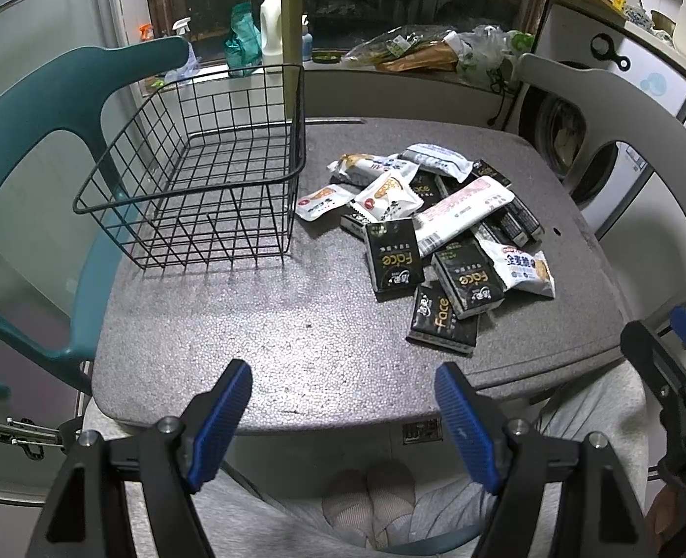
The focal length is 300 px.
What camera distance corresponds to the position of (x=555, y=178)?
43.7cm

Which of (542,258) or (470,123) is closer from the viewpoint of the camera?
(542,258)

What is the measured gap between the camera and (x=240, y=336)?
0.849ft

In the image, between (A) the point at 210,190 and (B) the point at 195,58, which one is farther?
(B) the point at 195,58

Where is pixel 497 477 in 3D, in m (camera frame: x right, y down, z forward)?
(0.039, 0.049, 0.056)

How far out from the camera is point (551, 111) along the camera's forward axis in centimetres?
70.7

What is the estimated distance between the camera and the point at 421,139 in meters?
0.447

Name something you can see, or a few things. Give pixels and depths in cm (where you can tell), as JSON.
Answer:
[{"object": "teal chair", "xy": [25, 155]}, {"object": "black wire basket", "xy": [198, 180]}, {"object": "grey table", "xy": [257, 343], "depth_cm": 25.7}]

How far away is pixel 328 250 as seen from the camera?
0.315 meters

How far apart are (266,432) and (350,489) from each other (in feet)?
1.570

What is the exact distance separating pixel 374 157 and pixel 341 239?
120 mm

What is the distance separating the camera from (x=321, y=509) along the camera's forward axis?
549 mm

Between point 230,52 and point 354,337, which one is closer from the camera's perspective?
point 354,337

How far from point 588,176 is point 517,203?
52.0 cm

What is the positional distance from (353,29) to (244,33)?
386 mm

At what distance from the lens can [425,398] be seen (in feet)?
0.777

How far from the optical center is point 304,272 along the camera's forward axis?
0.981 feet

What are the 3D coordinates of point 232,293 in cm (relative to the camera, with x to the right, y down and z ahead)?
(-10.8, 1.4, 28.2)
